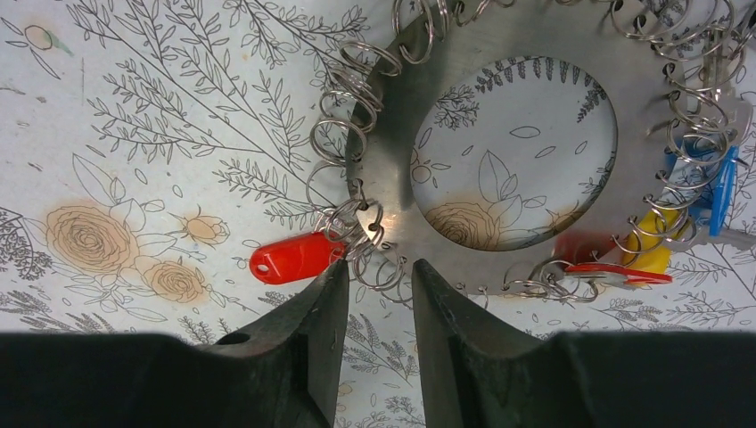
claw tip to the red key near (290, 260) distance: 5.6 cm
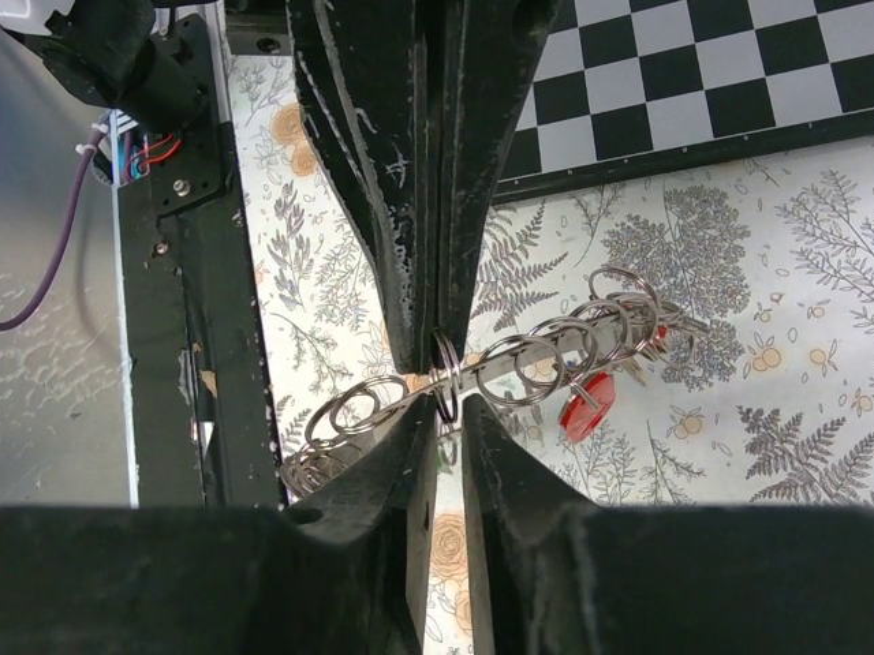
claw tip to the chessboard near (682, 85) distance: 32.5 cm
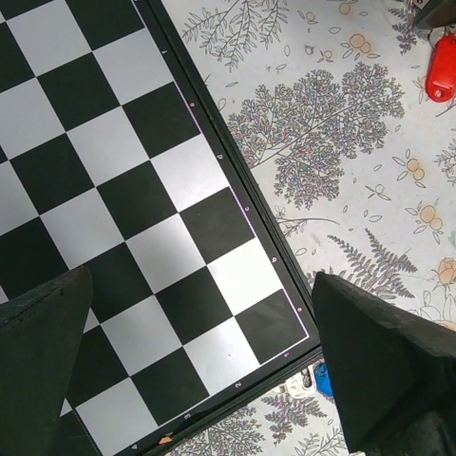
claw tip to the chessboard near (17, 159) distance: 14.5 cm
